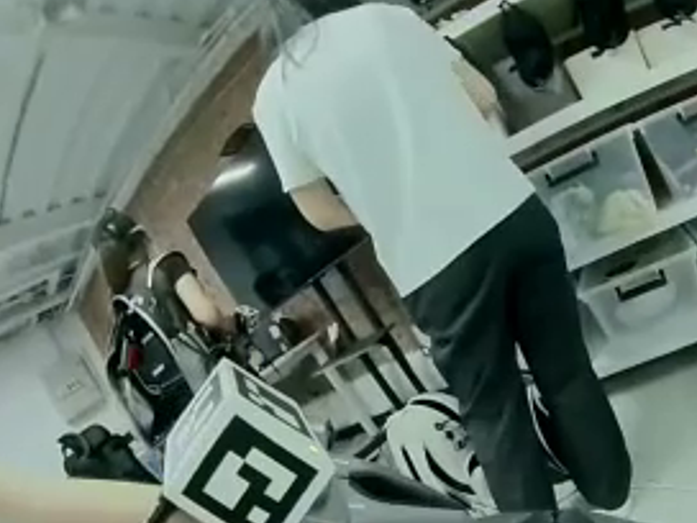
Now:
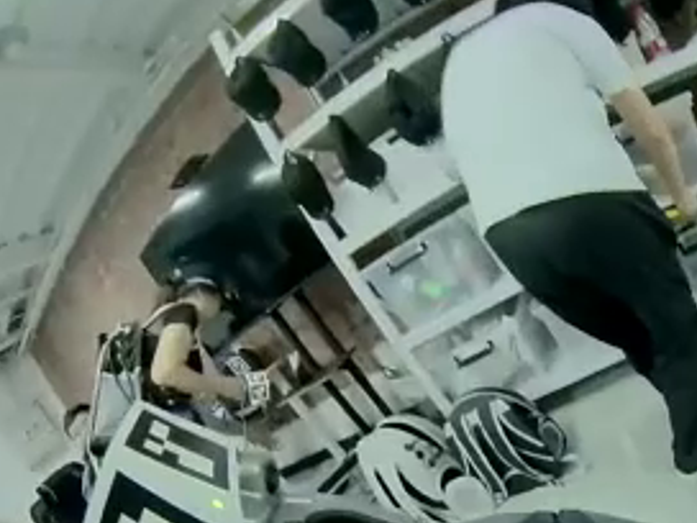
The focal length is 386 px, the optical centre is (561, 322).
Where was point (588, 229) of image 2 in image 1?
moved
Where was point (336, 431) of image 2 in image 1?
[371, 406]
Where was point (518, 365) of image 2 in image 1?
hidden
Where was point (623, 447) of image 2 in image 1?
[664, 447]
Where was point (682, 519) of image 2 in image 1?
out of view
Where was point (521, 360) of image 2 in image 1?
hidden
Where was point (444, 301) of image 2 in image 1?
hidden
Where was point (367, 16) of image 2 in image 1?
out of view
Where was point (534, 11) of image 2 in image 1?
moved
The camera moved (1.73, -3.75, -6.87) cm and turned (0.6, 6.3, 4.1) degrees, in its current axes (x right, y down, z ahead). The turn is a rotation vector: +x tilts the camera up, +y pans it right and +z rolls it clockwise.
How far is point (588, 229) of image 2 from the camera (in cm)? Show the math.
Match in image 1: it moved, so can't triangulate
Depth ≈ 67.8 cm
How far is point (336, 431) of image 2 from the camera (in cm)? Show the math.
Match in image 1: (371, 406)
Lens distortion: too large to triangulate
Depth ≈ 231.5 cm
